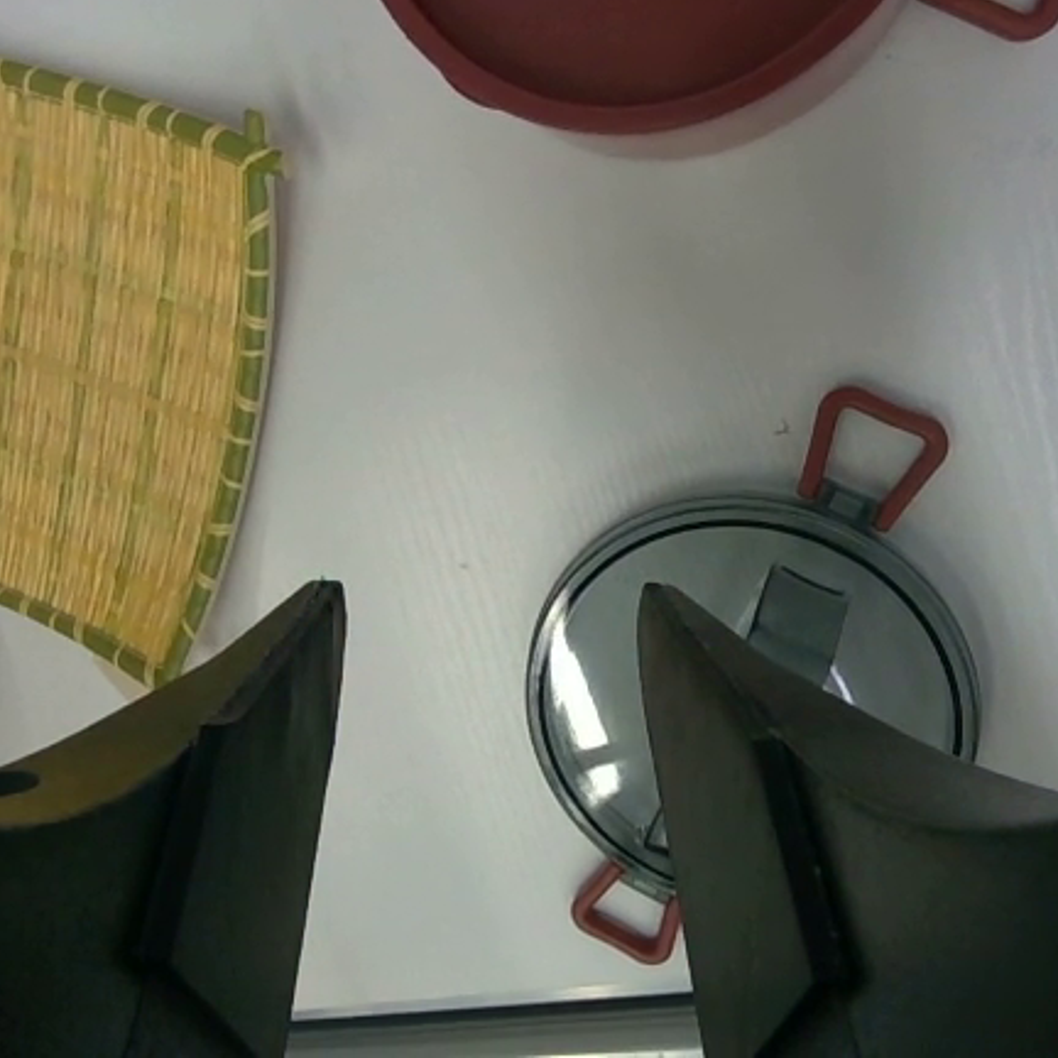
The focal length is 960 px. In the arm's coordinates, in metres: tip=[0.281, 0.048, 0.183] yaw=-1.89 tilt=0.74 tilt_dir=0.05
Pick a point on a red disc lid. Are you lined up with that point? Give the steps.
Red disc lid: pixel (584, 6)
Where the gripper would land if lowered vertically: (662, 444)
Offset right in the image ≈ -0.010 m
Offset up in the image ≈ 0.116 m
Image right, in the arm's axes = (cos(yaw), sin(yaw)) = (cos(-1.89), sin(-1.89)) = (-0.314, -0.949)
Image up, in the arm's axes = (-sin(yaw), cos(yaw)) = (0.949, -0.314)
Move = offset right * image right + offset up * image up = -0.010 * (-0.314, -0.949) + 0.116 * (0.949, -0.314) = (0.113, -0.027) m
New position = tip + move = (0.281, 0.048) + (0.113, -0.027) = (0.394, 0.021) m
Distance to move = sqrt(0.113^2 + (-0.027)^2) = 0.116 m
Lined up (within 0.02 m)? 0.116 >= 0.02, so no
